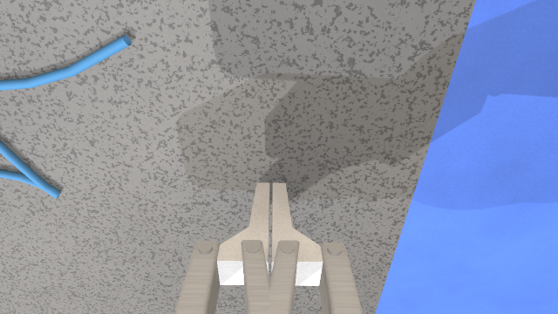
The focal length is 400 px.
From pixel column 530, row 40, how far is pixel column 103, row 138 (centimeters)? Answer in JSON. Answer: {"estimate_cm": 14}
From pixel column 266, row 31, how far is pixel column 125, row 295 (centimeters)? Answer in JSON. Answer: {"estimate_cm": 17}
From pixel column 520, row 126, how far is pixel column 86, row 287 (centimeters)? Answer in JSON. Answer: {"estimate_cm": 22}
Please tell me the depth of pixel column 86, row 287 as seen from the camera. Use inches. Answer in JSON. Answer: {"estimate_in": 8}
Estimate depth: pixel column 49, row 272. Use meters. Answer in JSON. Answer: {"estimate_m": 0.20}
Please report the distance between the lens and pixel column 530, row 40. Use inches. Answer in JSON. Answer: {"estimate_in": 4}
